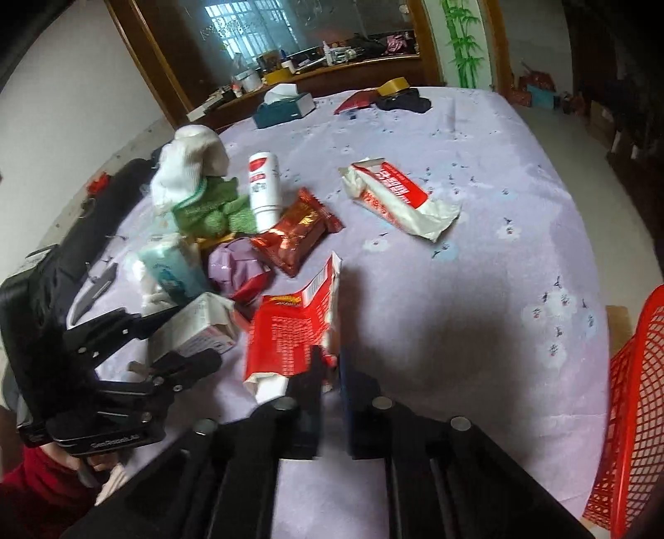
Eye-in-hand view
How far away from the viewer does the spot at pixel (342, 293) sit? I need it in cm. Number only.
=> 18.6
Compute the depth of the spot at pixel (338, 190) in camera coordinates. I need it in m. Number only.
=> 0.270
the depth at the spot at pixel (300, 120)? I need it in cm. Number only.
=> 51.0
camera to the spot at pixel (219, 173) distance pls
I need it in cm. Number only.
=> 19.8
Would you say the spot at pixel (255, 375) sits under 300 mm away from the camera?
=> Yes
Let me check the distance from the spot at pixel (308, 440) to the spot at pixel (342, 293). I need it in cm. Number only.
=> 12.4
